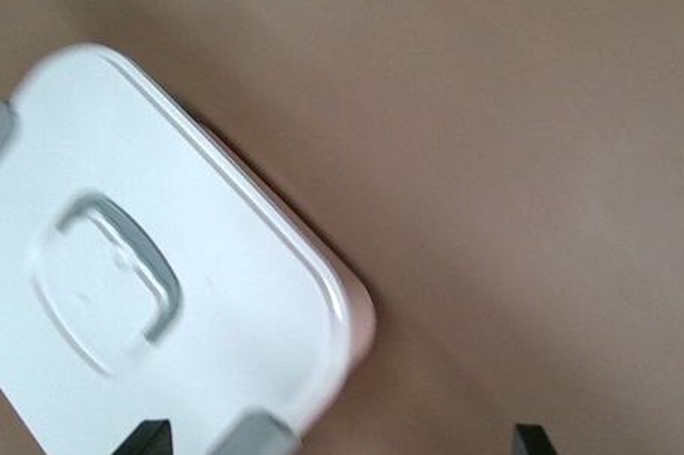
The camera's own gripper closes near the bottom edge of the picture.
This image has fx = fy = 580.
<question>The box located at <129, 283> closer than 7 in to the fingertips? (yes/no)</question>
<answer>No.</answer>
